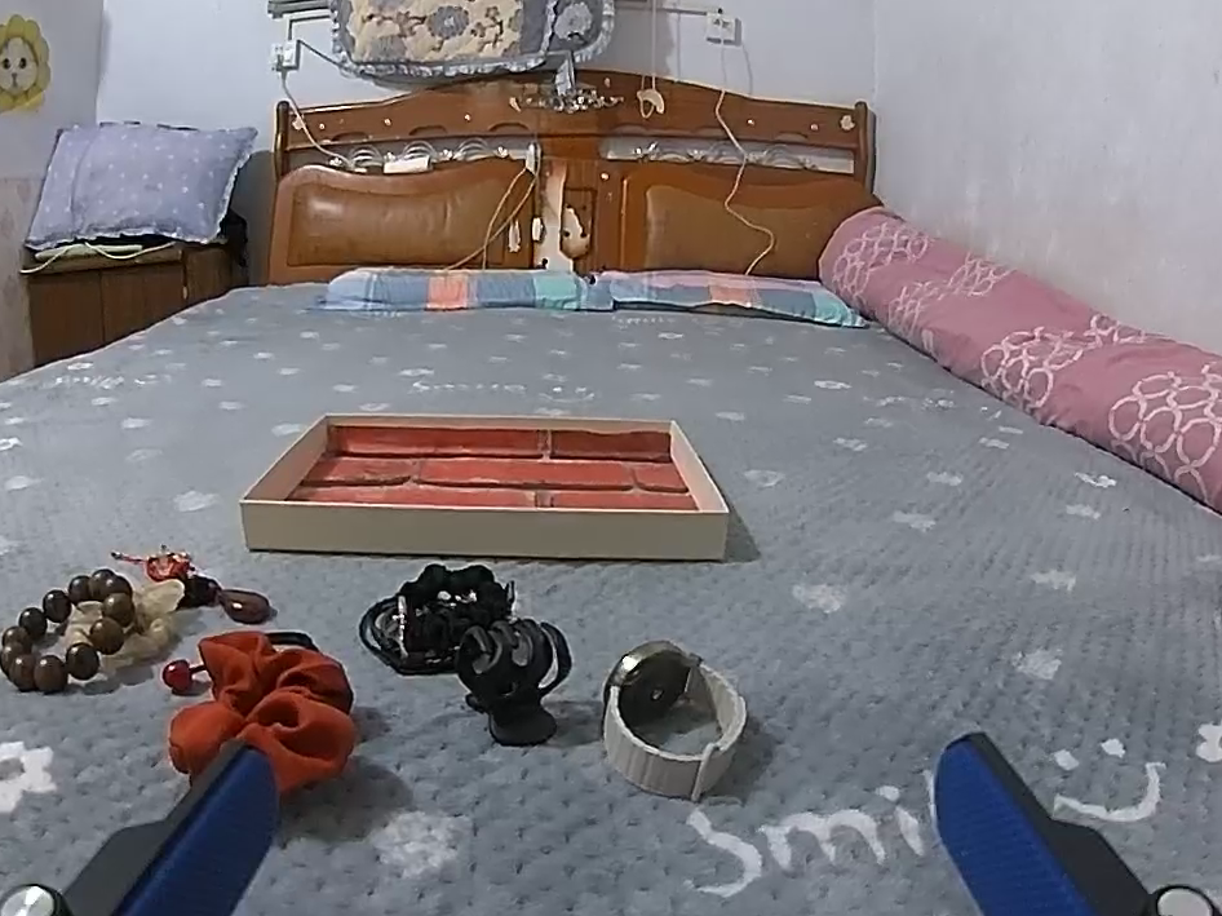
Question: Please work out how wide the watch at x=660, y=671 is.
Answer: ~62 mm.

Question: Estimate depth: the watch at x=660, y=671.
Answer: ~351 mm.

